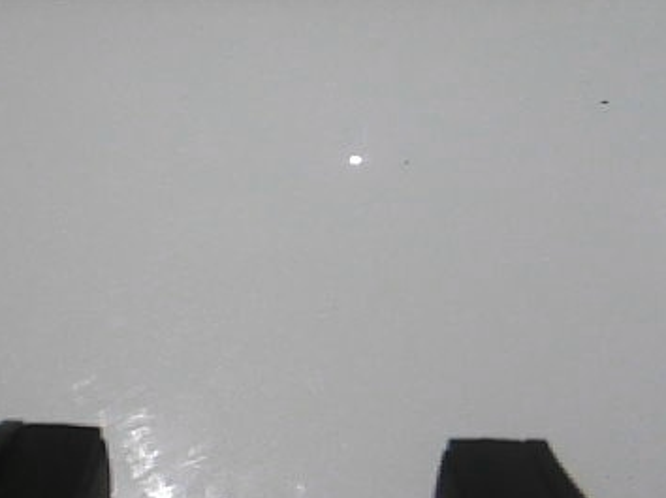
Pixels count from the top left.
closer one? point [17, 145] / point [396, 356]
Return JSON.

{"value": "point [396, 356]"}

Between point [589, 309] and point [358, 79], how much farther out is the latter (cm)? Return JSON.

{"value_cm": 16.6}

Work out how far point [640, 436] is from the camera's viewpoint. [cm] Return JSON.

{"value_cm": 46.2}

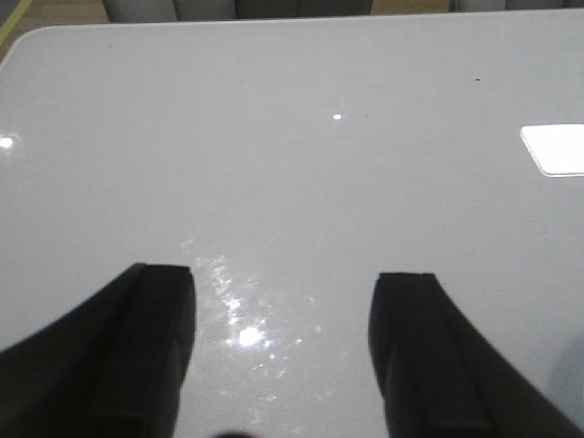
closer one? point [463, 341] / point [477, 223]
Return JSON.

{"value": "point [463, 341]"}

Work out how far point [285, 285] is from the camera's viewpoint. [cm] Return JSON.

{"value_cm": 44.6}

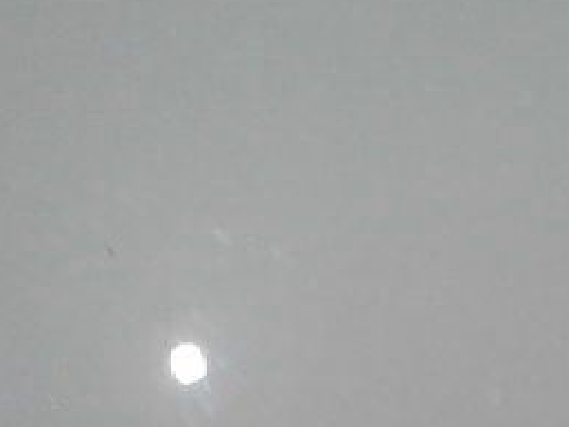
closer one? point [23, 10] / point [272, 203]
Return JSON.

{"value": "point [272, 203]"}

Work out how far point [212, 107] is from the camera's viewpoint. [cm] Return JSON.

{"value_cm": 52.1}

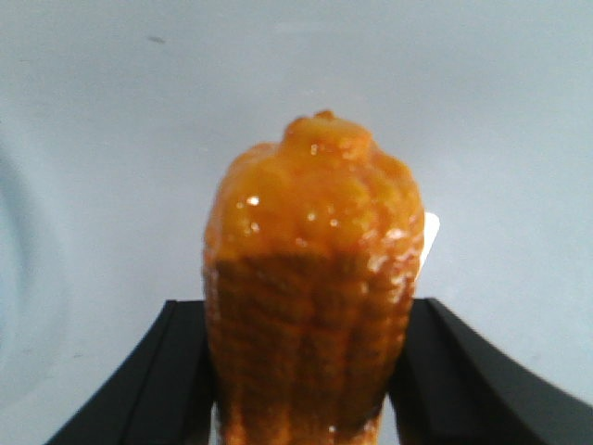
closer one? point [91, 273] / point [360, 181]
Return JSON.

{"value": "point [360, 181]"}

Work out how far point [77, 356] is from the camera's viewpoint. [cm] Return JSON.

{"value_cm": 21.3}

